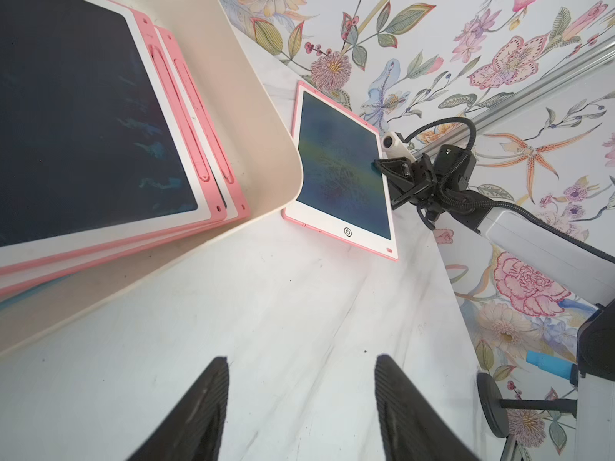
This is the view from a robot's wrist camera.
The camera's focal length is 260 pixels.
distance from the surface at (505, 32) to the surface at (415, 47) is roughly 189 millimeters
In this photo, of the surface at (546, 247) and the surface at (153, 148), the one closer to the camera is the surface at (153, 148).
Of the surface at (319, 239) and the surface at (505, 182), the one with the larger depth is the surface at (505, 182).
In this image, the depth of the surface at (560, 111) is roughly 649 millimeters.
